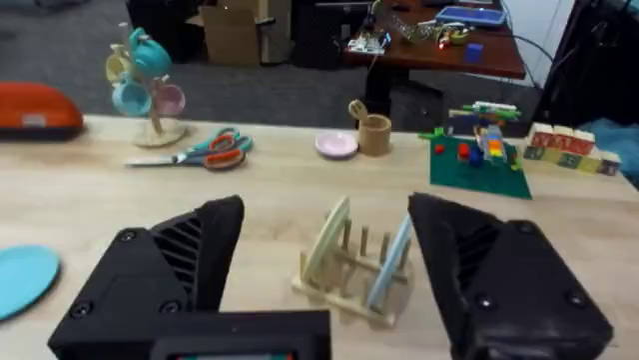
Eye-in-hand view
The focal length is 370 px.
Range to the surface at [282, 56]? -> 332.3 cm.
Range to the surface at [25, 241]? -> 49.6 cm.
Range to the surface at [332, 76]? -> 316.4 cm.
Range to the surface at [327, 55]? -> 321.2 cm.
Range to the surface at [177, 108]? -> 71.3 cm.
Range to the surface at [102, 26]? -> 417.3 cm.
